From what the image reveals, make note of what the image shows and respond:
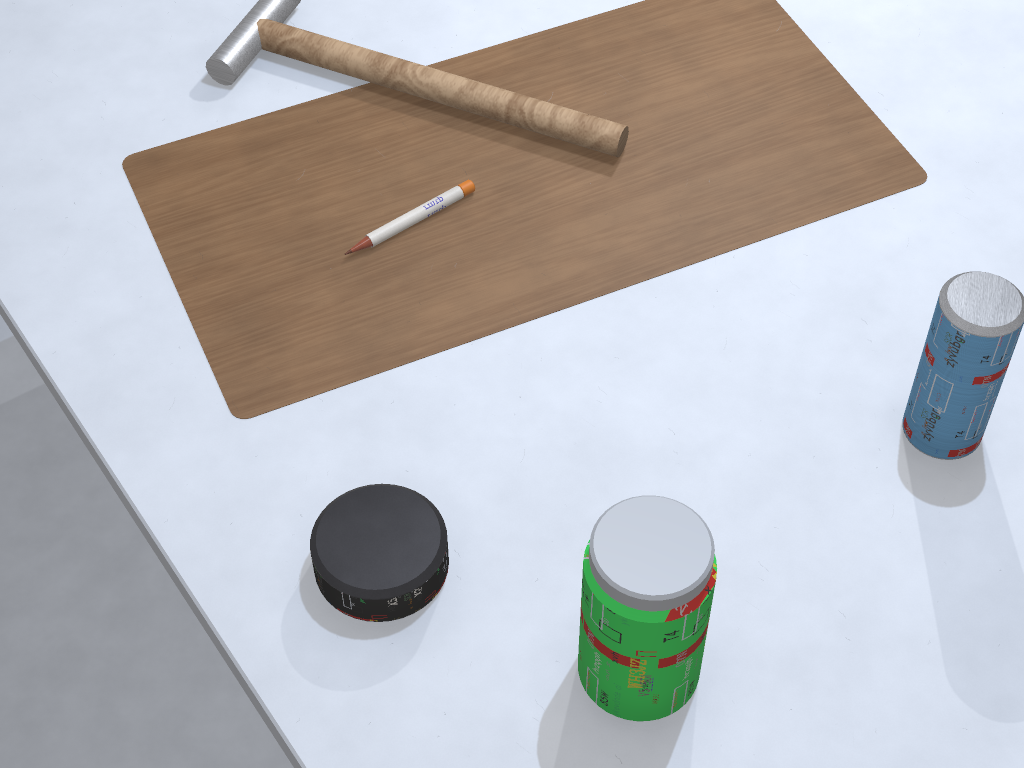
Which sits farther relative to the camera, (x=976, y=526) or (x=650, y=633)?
(x=976, y=526)

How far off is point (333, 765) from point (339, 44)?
61.3 centimetres

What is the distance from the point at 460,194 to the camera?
48.99 inches

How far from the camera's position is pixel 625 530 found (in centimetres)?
89.8

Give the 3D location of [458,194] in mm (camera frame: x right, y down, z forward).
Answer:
(-40, -142, 1244)

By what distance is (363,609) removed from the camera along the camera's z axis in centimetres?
100.8

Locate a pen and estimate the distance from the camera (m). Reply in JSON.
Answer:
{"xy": [414, 216], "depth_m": 1.228}

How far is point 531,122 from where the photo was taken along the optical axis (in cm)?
128.1

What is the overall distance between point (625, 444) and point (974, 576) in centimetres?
23.9

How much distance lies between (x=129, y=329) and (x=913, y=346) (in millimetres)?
553

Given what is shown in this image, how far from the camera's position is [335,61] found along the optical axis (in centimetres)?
132.4

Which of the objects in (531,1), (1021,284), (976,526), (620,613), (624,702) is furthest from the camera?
(531,1)

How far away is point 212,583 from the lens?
1.041m

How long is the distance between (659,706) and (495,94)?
21.05 inches

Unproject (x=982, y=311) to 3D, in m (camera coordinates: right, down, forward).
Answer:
(0.285, -0.044, 1.002)

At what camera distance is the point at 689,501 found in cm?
107.9

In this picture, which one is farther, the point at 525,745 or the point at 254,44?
the point at 254,44

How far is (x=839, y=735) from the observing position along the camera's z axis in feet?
3.195
